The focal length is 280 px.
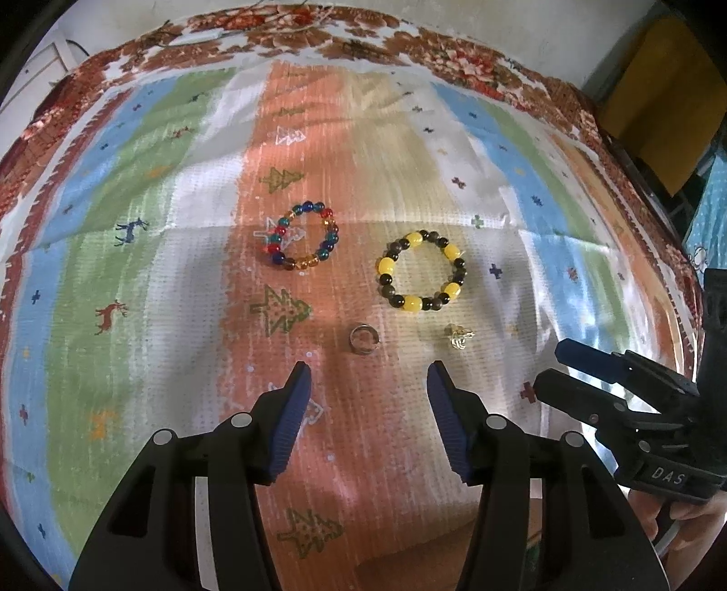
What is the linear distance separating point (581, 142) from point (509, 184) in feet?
2.325

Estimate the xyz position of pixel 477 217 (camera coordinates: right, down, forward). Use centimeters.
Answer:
(11.4, -8.7, 26.8)

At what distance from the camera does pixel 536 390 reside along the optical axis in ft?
0.390

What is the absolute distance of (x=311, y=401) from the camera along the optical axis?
0.164 metres

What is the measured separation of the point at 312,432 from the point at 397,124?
14.38 inches

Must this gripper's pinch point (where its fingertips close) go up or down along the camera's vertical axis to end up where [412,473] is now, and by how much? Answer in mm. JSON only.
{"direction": "down", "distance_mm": 79}

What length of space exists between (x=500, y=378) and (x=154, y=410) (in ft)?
0.833

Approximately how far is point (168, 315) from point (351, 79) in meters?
0.439

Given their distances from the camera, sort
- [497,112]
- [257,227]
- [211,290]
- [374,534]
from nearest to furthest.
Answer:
[374,534] → [211,290] → [257,227] → [497,112]

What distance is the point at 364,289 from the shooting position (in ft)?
0.678

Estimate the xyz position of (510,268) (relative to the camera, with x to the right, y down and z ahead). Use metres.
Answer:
(0.140, -0.031, 0.250)

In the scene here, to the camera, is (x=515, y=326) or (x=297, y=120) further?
(x=297, y=120)

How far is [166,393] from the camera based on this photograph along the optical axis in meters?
0.137

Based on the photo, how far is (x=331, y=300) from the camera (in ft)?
0.648

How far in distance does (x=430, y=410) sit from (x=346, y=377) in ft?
0.205

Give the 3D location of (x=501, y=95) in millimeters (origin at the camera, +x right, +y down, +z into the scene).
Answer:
(352, -542, 529)

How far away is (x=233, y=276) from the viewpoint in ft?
0.607

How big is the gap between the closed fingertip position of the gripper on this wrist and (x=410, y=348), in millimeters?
71

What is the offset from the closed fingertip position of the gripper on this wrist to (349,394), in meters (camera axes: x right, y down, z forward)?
(-0.012, 0.025, 0.041)

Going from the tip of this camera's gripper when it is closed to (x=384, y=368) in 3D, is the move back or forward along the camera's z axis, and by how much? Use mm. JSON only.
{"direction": "forward", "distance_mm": 54}

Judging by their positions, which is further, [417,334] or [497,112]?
[497,112]

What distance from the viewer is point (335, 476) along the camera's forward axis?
14.6 centimetres

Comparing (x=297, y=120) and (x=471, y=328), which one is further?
(x=297, y=120)

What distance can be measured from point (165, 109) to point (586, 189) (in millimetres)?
797

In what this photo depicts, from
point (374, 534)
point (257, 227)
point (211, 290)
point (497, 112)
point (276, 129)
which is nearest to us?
point (374, 534)

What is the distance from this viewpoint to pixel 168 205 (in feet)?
0.634

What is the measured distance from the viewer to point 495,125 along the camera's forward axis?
42.0 cm
